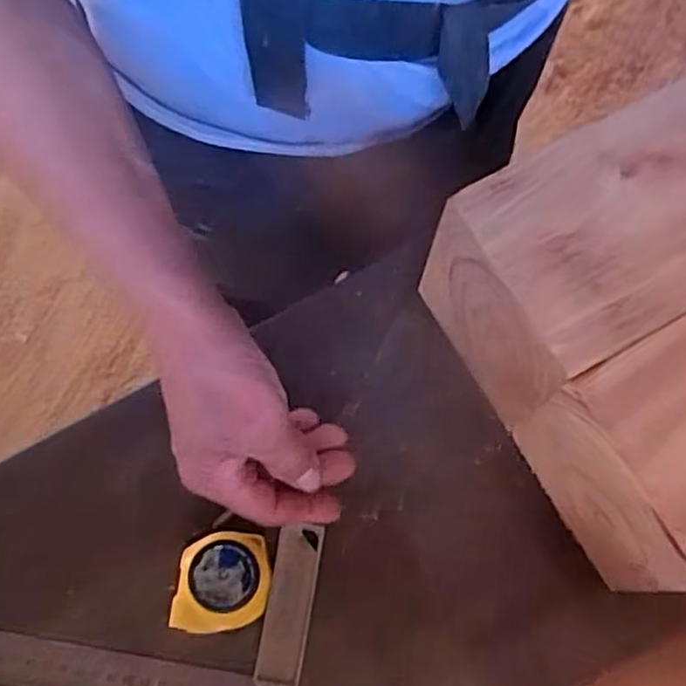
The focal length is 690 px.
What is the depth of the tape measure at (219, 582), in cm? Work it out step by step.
Edge pixels: (220, 529), (220, 633)
True size: about 6.3 cm
Size in the image = 633 - 529 = 104 px
Depth = focal length * true size / size in the image = 690 * 6.3 / 104 = 41.8 cm
